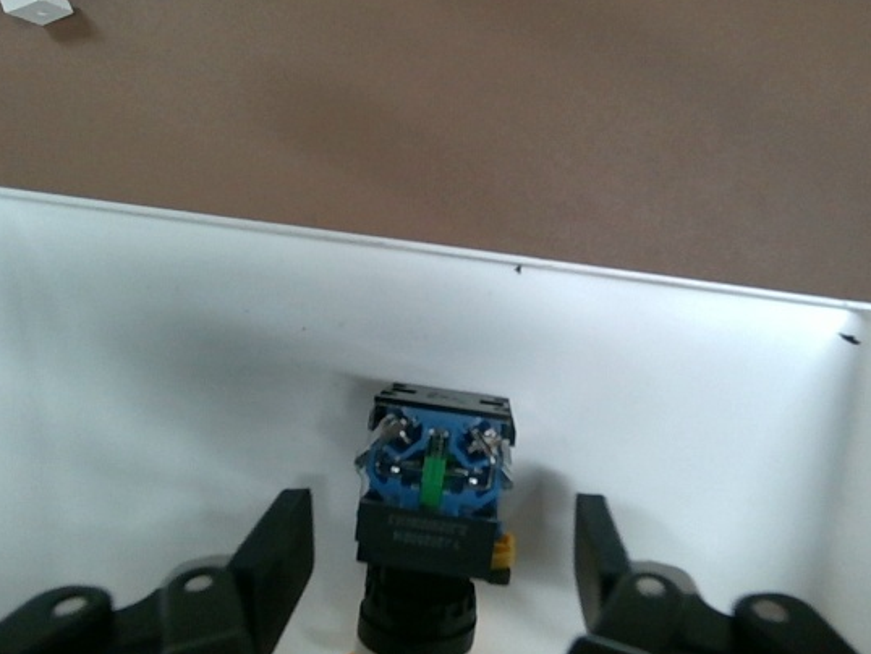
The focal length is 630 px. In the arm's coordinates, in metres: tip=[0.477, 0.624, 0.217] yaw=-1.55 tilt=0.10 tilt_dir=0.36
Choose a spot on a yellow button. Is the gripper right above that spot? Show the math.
Yellow button: at (431, 509)
Where the gripper would land: (446, 518)
Offset right in the image: about -0.002 m
Offset up in the image: about 0.010 m
Image right, in the arm's axes = (cos(yaw), sin(yaw)) = (cos(-1.55), sin(-1.55)) = (0.021, -1.000)
Image up, in the arm's axes = (-sin(yaw), cos(yaw)) = (1.000, 0.021)
Move = offset right * image right + offset up * image up = -0.002 * (0.021, -1.000) + 0.010 * (1.000, 0.021) = (0.010, 0.002) m
Goal = tip + move = (0.477, 0.624) + (0.010, 0.002) = (0.487, 0.626) m
Distance to move = sqrt(0.010^2 + 0.002^2) = 0.010 m
Lined up (within 0.02 m)? 0.010 < 0.02, so yes
